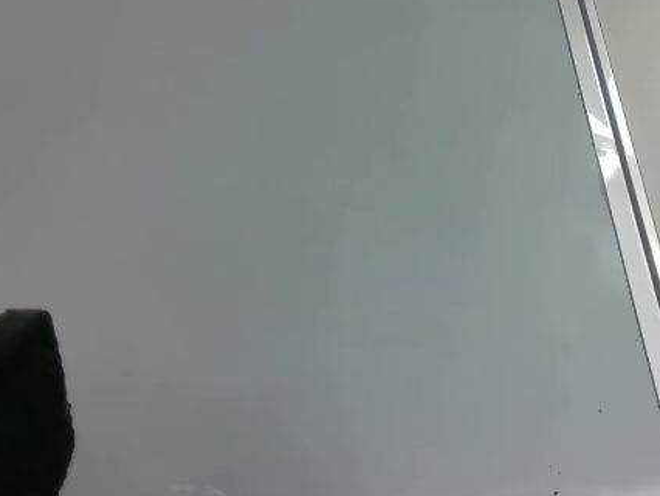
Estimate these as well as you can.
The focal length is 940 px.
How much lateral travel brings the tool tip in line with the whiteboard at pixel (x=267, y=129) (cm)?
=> left by 7.4 centimetres
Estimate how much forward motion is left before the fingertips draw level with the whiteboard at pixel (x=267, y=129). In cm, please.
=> 31.8 centimetres
